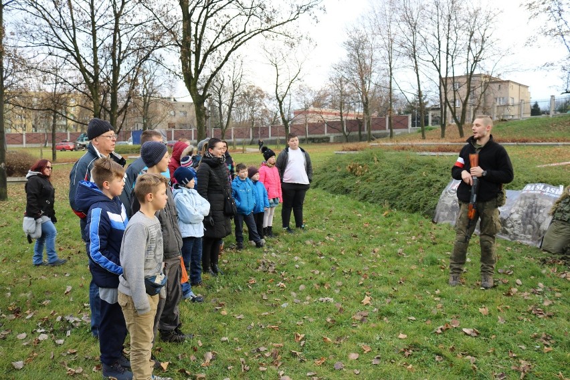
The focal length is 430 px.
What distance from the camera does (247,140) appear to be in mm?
57406

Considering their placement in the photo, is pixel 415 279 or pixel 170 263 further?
pixel 415 279

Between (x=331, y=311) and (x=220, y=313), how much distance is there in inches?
55.0

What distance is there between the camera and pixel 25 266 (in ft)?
23.9

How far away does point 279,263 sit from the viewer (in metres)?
7.36

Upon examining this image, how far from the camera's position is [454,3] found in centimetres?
3125

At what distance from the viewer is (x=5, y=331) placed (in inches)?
192

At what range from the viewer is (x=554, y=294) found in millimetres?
5668

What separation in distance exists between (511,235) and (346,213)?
3.88 meters

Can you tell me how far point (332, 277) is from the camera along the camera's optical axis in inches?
260

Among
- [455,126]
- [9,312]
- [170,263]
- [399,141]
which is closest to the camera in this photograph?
[170,263]

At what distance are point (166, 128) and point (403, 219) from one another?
63780 millimetres

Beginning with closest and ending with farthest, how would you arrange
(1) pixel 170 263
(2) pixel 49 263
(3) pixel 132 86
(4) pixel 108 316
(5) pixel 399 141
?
1. (4) pixel 108 316
2. (1) pixel 170 263
3. (2) pixel 49 263
4. (3) pixel 132 86
5. (5) pixel 399 141

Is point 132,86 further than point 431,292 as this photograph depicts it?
Yes

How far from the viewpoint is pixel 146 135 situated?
16.9 feet

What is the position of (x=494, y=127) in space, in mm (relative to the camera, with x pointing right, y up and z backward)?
(15463, 4612, -31719)

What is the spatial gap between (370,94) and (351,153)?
98.1 feet

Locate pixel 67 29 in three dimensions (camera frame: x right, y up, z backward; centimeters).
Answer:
(-887, 655, -1752)

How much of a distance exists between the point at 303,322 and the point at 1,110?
13.5 meters

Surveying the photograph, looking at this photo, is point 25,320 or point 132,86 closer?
point 25,320

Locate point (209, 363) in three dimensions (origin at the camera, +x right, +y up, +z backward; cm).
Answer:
(-74, -172, -426)

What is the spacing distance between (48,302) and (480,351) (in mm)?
5286

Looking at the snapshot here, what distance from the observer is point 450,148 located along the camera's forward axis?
18.0m
